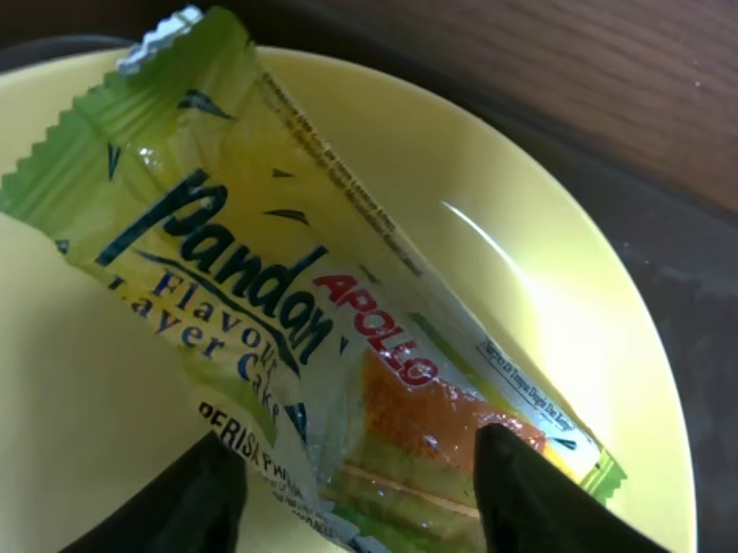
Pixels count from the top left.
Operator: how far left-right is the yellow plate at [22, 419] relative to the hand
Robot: left: 5.7 cm
